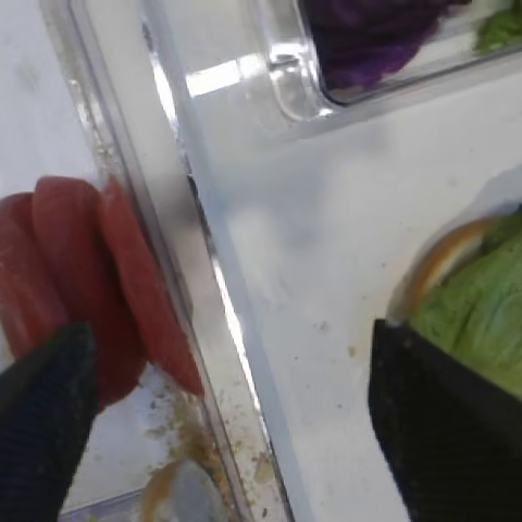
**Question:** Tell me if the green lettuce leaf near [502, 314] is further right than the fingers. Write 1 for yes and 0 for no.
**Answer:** 1

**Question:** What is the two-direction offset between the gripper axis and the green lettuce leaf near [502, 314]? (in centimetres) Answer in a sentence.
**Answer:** The gripper should go 10.6 cm to the right and 3.5 cm down.

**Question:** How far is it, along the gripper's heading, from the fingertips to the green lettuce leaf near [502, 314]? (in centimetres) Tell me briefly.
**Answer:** Roughly 7.9 cm ahead of the tips.

